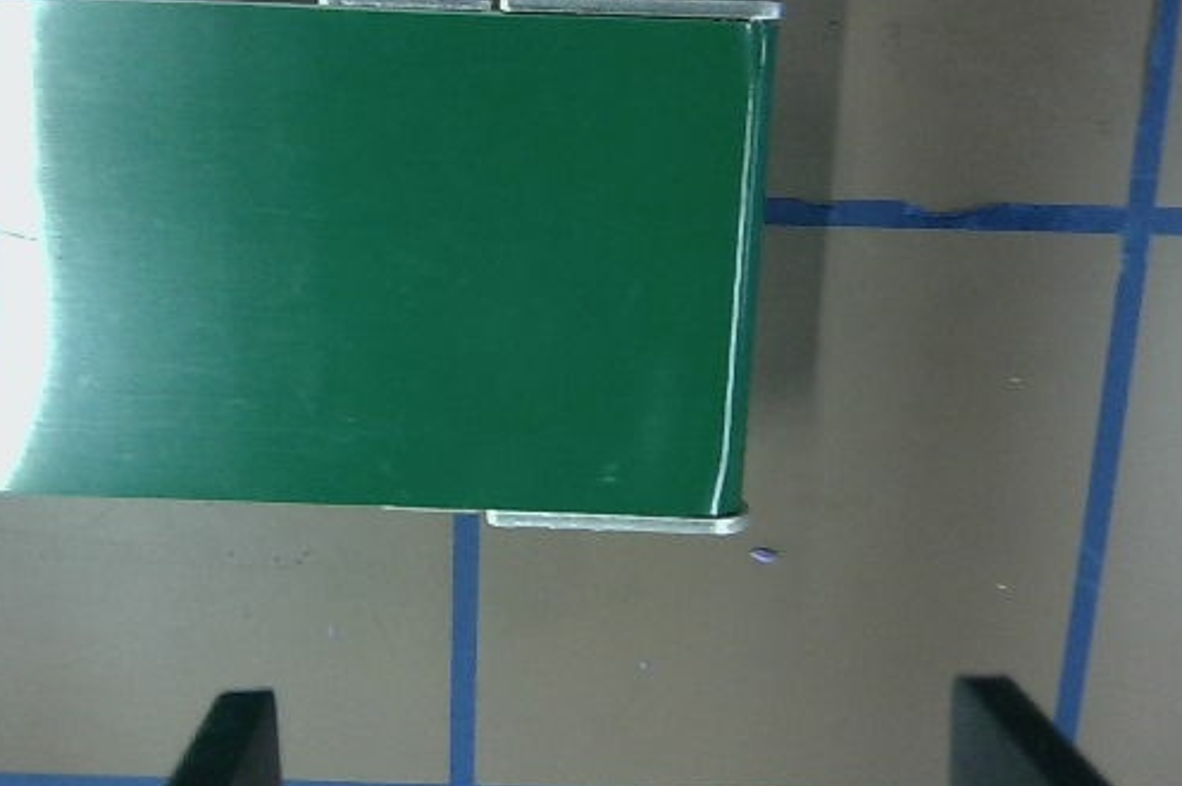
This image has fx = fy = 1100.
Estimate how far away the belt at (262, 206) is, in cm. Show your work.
Physical size ≈ 14.8 cm
Opposite edges: (256, 499), (267, 6)
Apparent size = √((267 − 256)² + (499 − 6)²) = 493 px
Distance = focal length × physical size ÷ apparent size = 1100 × 14.8 ÷ 493 = 33.0 cm
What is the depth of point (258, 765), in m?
0.133
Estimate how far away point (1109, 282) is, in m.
0.394
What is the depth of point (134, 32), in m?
0.318
